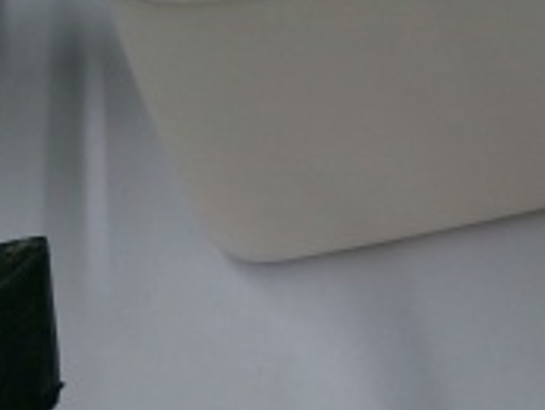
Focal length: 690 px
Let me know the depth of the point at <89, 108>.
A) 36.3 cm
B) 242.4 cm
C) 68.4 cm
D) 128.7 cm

A) 36.3 cm

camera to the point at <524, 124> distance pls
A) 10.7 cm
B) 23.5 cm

B) 23.5 cm

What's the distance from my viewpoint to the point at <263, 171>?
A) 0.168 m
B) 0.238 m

B) 0.238 m

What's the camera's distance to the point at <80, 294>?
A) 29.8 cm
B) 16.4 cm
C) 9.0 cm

A) 29.8 cm

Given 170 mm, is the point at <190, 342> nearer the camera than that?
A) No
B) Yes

A) No

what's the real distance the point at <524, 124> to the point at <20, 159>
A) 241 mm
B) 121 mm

A) 241 mm

